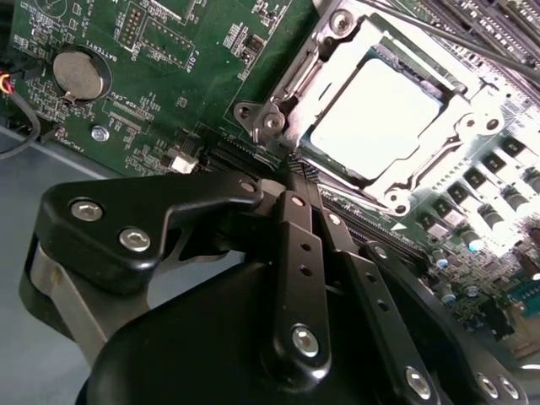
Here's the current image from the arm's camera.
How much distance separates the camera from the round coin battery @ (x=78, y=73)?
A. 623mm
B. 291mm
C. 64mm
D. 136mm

D

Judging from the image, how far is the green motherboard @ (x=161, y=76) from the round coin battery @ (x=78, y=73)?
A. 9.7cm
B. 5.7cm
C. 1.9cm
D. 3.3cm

D

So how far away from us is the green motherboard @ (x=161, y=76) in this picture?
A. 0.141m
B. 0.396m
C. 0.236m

A

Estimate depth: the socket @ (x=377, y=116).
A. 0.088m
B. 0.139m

B

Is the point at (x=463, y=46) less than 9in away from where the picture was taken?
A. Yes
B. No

A

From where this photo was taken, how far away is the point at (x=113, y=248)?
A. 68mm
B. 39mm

A

